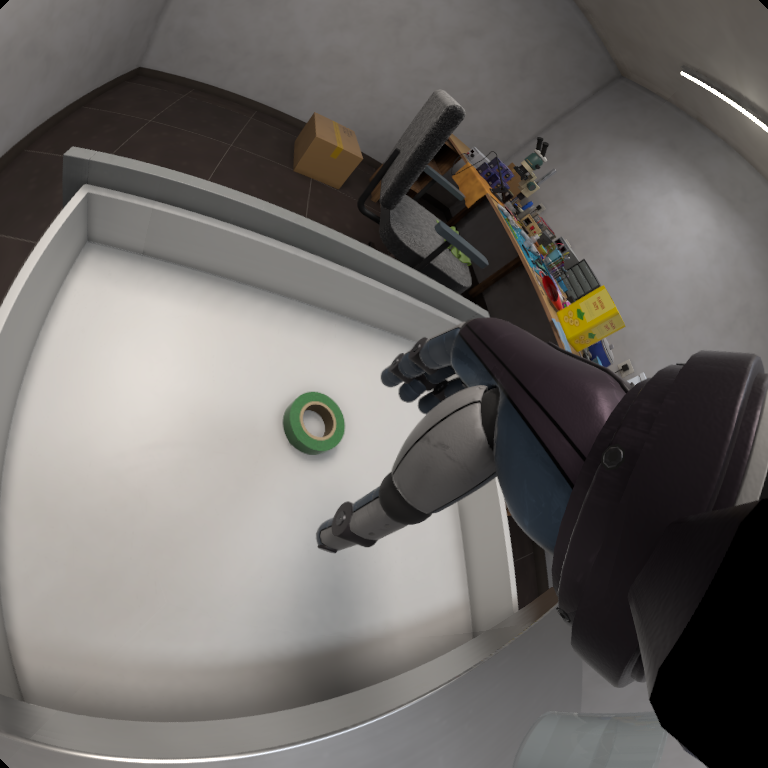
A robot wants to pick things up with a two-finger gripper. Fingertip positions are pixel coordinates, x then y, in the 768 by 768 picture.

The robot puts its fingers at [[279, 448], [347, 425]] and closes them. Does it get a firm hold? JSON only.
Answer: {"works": true}

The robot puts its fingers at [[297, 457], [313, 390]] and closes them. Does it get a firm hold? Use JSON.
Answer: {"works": true}

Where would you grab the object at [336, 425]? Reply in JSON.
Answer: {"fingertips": [[289, 391], [334, 458]]}

